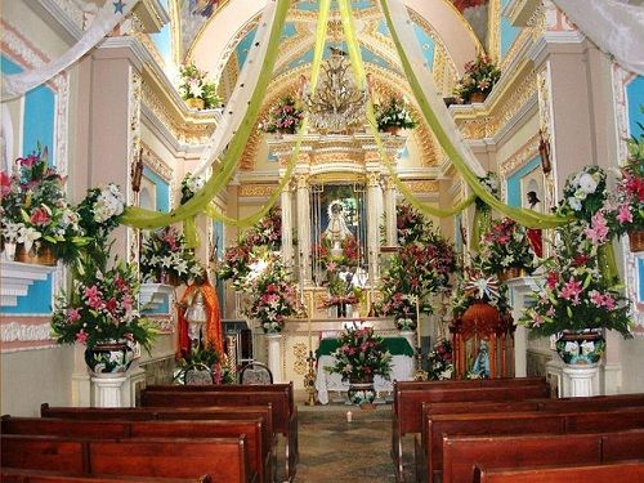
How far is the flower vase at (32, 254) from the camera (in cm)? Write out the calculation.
Edges: (14, 255), (56, 260)
Physical size ~ 32.1 cm
Size in the image = sqrt((56 - 14)**2 + (260 - 255)**2) = 42 px
Focal length ~ 730 px
Distance from the camera = focal length * physical size / size in the image = 730 * 32.1 / 42 = 557.9 cm
